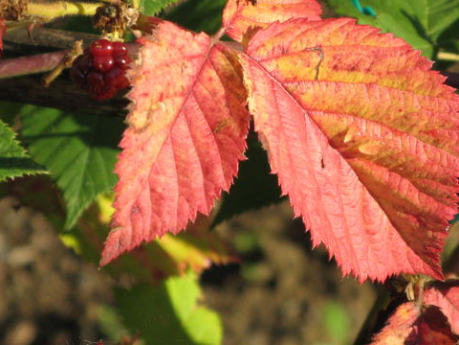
Operator: Find the depth of the point at column 301, row 180. In centimetres, please. Number only.
Robot: 27.0
Operator: I want to know how far the pink tinged leaf near column 359, row 141 is from the camera. In centimetres, please. Number only.
Robot: 27.5
Operator: Give me the range from the camera to the point at column 317, row 95. In centimetres, please. Number only.
Robot: 27.7
Operator: Give the 3D distance separating the pink tinged leaf near column 359, row 141 and the point at column 352, row 151. In centimetres, please. Number only.
Robot: 0.3
Operator: Estimate the camera's range to the point at column 352, row 151. In centimetres, please. Number only.
Robot: 27.5
Operator: From the camera, how far is the point at column 370, row 225? In centimetres, please. Number only.
Robot: 27.4
